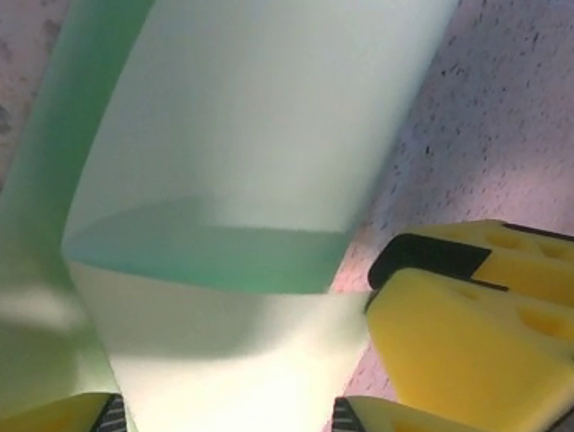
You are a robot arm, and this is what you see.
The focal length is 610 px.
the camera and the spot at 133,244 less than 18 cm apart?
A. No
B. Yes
B

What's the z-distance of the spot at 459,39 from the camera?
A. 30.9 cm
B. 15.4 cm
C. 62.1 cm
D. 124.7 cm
B

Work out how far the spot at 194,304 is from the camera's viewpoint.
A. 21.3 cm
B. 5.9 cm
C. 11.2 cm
C

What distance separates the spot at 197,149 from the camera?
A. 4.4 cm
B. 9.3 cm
B

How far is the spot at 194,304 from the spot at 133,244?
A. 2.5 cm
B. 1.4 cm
A

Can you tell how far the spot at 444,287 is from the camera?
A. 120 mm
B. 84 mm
A

